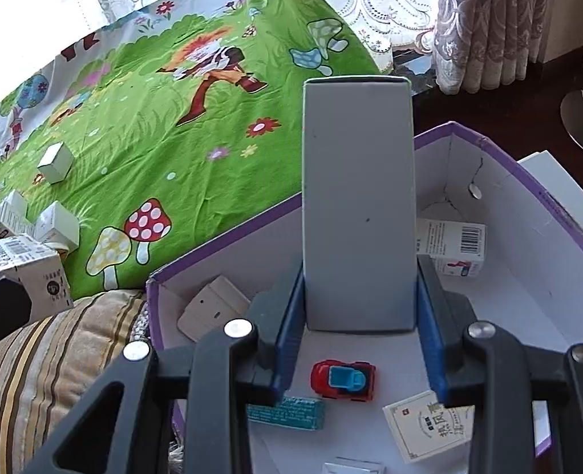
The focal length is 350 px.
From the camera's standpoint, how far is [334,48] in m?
0.340

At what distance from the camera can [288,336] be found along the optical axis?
0.291ft

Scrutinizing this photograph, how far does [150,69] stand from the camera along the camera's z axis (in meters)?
0.524

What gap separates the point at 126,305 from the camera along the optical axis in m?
0.279

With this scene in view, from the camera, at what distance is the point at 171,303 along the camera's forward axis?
0.969 ft

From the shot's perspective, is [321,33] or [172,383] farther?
[321,33]

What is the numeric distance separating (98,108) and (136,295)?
0.385 meters

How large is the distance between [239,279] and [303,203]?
228 millimetres

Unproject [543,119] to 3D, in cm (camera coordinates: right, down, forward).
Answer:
(85.2, -37.6, 91.9)

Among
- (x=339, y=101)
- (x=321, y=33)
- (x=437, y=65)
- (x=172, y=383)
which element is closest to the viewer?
(x=172, y=383)

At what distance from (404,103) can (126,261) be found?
295 mm

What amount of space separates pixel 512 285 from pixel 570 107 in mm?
1085

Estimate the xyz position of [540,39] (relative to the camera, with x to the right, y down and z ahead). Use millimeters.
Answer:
(838, -658, 833)

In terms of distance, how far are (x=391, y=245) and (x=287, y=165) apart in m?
0.214

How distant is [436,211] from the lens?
354 mm

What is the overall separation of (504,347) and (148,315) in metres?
0.257

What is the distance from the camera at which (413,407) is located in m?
0.229

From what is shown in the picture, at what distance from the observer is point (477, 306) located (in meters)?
0.294

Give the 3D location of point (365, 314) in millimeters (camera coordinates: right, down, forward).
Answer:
(22, 24, 106)

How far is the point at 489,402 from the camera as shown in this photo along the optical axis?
5.5cm

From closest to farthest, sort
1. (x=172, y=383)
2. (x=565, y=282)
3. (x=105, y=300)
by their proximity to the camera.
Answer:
(x=172, y=383)
(x=565, y=282)
(x=105, y=300)

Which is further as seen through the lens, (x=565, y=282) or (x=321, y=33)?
(x=321, y=33)

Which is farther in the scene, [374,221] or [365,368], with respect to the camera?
[365,368]
